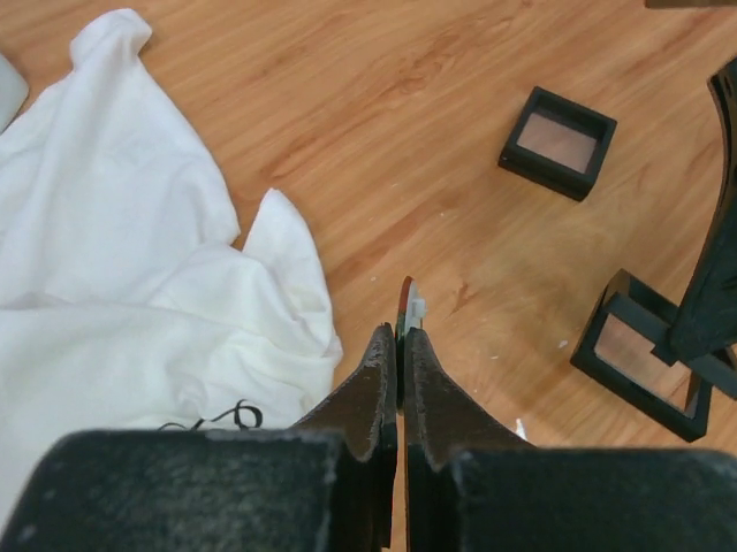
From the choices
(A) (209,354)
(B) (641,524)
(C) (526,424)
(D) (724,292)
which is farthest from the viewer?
(C) (526,424)

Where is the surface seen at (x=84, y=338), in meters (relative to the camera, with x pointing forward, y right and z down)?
(0.237, -0.129, 0.029)

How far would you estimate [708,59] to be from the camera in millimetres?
415

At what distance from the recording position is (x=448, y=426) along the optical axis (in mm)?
79

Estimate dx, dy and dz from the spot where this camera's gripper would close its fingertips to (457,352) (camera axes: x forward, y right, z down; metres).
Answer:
(0.161, 0.046, 0.029)

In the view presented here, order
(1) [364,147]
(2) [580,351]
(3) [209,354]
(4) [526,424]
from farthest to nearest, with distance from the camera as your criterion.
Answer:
(1) [364,147]
(4) [526,424]
(3) [209,354]
(2) [580,351]

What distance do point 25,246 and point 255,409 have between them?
171mm

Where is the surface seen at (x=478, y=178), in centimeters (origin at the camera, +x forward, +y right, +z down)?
(36.1, 8.1, -7.1)

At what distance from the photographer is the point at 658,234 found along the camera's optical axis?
34.5 centimetres

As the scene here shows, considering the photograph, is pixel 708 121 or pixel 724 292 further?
pixel 708 121

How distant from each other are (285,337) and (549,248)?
19.0 centimetres

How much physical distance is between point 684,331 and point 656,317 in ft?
0.044

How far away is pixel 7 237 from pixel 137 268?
70mm

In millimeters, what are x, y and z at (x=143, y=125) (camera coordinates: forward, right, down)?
(367, -160, -107)

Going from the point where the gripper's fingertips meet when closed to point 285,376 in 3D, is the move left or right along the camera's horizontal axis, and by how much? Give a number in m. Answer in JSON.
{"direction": "left", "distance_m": 0.055}

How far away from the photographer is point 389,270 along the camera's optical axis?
1.087 ft

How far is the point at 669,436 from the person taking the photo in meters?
0.289

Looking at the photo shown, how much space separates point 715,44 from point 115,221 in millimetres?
514

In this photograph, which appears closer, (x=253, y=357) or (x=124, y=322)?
(x=124, y=322)

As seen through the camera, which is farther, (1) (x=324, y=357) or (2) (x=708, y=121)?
(2) (x=708, y=121)

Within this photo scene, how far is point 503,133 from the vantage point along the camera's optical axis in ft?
1.241

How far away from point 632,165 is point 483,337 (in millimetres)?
189

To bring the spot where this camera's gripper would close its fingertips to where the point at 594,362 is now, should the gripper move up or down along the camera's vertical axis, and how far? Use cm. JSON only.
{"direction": "down", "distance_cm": 2.4}

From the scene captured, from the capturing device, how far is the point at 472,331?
1.033ft

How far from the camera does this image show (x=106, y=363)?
0.238 metres

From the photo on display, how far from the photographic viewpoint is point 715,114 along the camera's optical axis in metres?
0.390

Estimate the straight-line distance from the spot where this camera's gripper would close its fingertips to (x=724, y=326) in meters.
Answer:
0.144
